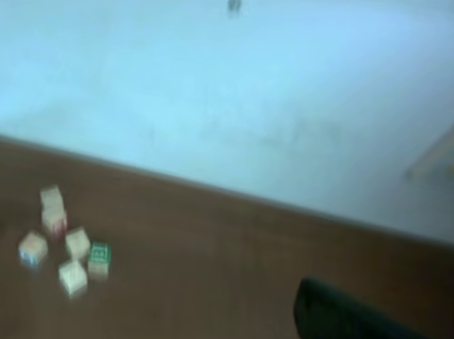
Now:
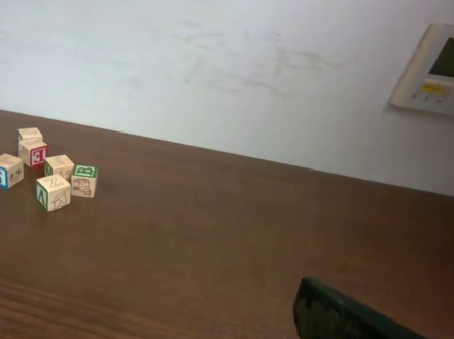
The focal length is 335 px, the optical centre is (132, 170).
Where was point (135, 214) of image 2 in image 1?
[141, 293]
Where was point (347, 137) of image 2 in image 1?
[360, 192]
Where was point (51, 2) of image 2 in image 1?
[64, 60]
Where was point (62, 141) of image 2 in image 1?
[81, 189]
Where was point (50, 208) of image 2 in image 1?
[71, 292]
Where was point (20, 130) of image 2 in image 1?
[42, 194]
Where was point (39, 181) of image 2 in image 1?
[60, 271]
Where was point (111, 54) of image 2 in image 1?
[126, 108]
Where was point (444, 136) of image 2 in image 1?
out of view
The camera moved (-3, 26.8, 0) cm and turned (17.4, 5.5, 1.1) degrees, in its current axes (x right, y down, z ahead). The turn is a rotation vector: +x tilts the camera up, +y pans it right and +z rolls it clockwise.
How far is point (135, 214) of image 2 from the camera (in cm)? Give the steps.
In image 1: (141, 293)
Lens distortion: small
Without the rotation = (141, 293) rotated by (-17.4, -5.5, -1.1) degrees = (111, 428)
Shift in y = 428 - 214 = 214 px
Pixels from centre = 428 - 170 = 258 px
Depth = (focal length · move down - pixels from centre · move ahead) / shift = (335 · 26.8 - 258 · 0) / 214 = (8978 - 0) / 214 = 8978 / 214 = 42.0 cm
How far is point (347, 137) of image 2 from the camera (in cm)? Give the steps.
In image 1: (360, 192)
Lens distortion: small
Without the rotation = (360, 192) rotated by (-17.4, -5.5, -1.1) degrees = (330, 291)
Shift in y = 291 - 137 = 154 px
Pixels from centre = 291 - 170 = 121 px
Depth = (focal length · move down - pixels from centre · move ahead) / shift = (335 · 26.8 - 121 · 0) / 154 = (8978 - 0) / 154 = 8978 / 154 = 58.3 cm
